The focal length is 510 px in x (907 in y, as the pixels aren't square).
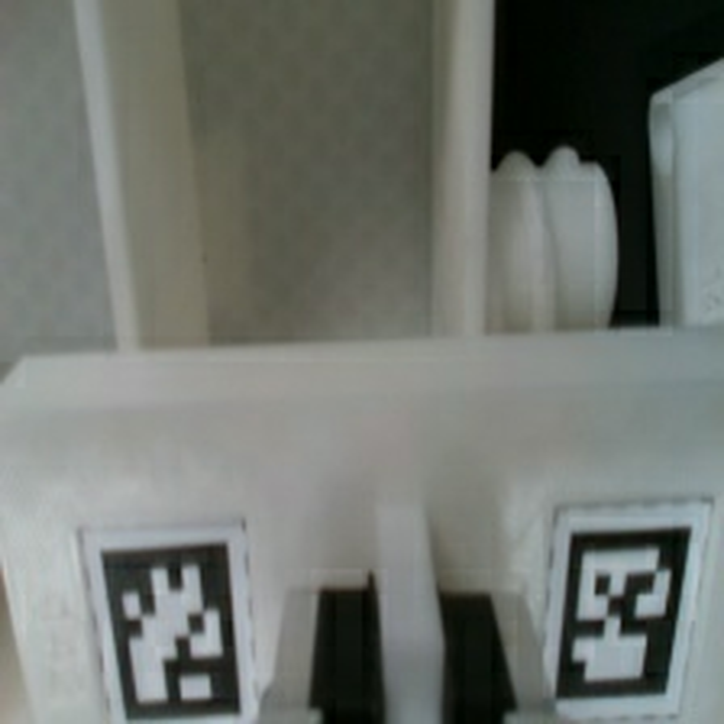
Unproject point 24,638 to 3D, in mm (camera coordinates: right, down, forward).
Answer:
(-50, 23, 74)

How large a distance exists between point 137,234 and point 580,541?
0.077 meters

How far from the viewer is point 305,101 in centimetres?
12.0

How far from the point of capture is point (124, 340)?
0.288ft

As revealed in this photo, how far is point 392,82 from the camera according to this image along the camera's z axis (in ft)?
0.397

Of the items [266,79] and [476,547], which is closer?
[476,547]

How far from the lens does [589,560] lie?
0.247 feet

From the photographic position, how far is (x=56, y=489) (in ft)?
0.229

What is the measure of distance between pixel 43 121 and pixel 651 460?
13.2 centimetres

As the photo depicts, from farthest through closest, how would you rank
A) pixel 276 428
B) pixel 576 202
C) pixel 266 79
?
pixel 266 79
pixel 576 202
pixel 276 428

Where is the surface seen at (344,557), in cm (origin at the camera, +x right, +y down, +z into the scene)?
(-0.3, 1.6, 7.4)

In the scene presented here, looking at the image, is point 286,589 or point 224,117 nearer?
point 286,589

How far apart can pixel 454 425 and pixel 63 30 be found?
4.17 inches

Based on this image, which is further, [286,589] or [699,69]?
[699,69]

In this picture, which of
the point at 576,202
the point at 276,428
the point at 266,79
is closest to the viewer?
the point at 276,428

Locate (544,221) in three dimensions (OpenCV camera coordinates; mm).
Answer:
(31, -13, 91)

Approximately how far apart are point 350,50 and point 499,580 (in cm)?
7.7

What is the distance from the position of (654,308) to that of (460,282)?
0.246ft

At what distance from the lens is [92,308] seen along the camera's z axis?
131mm

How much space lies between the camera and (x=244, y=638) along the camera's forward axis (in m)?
0.076

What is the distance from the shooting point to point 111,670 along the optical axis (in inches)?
3.01

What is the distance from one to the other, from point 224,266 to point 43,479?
6.2 cm

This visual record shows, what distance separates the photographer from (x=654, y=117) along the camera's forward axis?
0.401 feet
